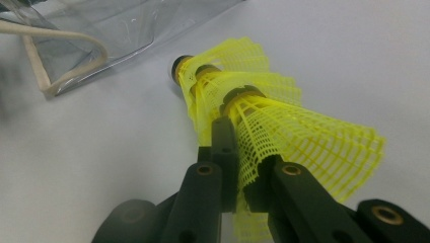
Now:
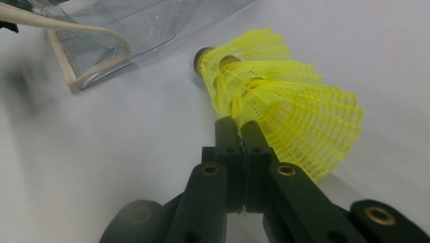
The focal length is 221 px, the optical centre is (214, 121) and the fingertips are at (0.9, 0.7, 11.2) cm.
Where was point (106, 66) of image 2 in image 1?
[83, 71]
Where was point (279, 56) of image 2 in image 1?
[258, 66]
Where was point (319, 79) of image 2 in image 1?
[299, 93]
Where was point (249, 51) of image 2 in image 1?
[229, 60]
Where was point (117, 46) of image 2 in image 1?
[94, 50]
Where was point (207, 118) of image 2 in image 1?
[185, 128]
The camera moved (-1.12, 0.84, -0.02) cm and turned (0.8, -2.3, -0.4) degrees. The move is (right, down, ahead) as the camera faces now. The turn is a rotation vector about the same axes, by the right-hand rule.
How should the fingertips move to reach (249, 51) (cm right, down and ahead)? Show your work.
Same point in image 1: (229, 60)
Lens distortion: small
Without the rotation = (229, 60) rotated by (-0.8, 2.3, 0.4) degrees = (238, 63)
Parallax in y = 63 − 51 = 12 px
Pixels from centre = 63 − 121 = -58 px
Depth = (focal length × move down − pixels from centre × move ahead) ÷ parallax = (221 × 0.84 − (-58) × (-0.02)) ÷ 12 = (185.64 − 1.16) ÷ 12 = 184.48 ÷ 12 = 15.4 cm
Right of the camera = (x − centre x) × depth ÷ focal length = (249 − 214) × 15.4 ÷ 221 = 2.4 cm
Down from the camera = (y − centre y) × depth ÷ focal length = (51 − 121) × 15.4 ÷ 221 = -4.9 cm
From the fingertips = (right, down, depth) − fingertips = (2.4, -4.9, 15.4) − (0.9, 0.7, 11.2) = (1.5, -5.6, 4.2) cm
Between the fingers? no
